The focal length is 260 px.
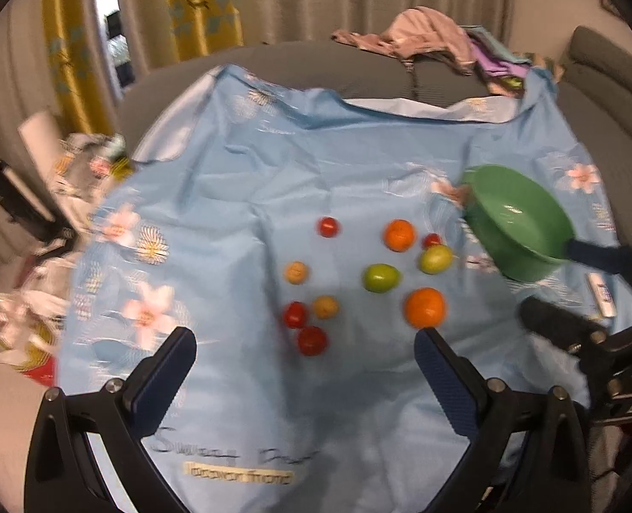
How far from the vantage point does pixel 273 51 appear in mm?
483

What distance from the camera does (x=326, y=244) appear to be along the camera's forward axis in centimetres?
34.4

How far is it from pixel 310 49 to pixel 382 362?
2.210ft

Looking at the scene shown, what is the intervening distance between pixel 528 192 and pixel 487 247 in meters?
0.19

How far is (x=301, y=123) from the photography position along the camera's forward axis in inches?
21.38

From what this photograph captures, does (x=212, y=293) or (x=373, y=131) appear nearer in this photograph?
(x=212, y=293)

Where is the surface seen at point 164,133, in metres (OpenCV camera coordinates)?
(-0.342, -0.282, 0.475)

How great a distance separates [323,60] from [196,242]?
517 millimetres

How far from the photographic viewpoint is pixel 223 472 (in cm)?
16.7

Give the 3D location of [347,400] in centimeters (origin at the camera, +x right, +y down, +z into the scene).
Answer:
(3.0, 13.5, 21.7)

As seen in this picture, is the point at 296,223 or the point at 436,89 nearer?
the point at 296,223

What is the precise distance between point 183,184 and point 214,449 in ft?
1.33

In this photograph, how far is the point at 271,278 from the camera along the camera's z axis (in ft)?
0.96

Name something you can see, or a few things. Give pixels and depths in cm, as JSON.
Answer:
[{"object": "red tomatoes", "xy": [311, 340], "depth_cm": 24.1}, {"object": "blue flowered cloth", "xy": [230, 215], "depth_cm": 34.1}]

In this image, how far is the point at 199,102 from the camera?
18.14 inches

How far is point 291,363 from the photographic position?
0.24m

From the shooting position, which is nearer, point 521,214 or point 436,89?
point 521,214

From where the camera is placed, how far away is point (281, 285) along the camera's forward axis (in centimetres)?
30.4
